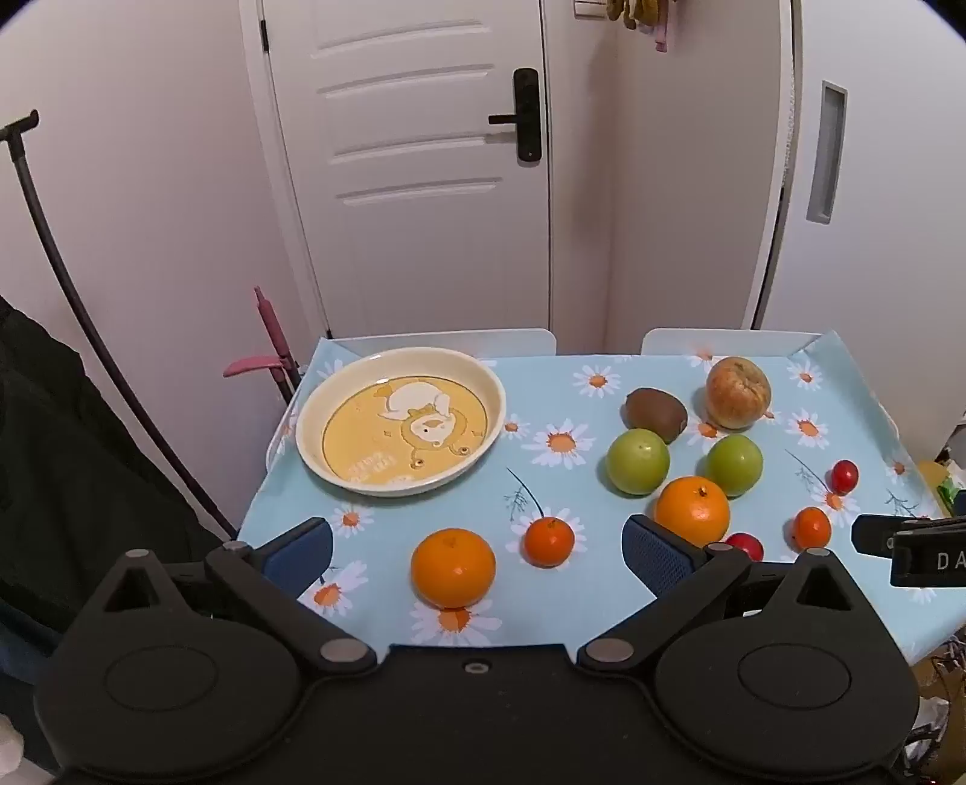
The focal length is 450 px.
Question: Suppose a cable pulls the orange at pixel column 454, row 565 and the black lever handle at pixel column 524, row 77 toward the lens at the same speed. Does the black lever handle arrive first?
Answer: no

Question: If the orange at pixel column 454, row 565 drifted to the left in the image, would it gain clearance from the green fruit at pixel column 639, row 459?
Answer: yes

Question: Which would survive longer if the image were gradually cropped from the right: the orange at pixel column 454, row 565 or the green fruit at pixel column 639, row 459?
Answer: the orange

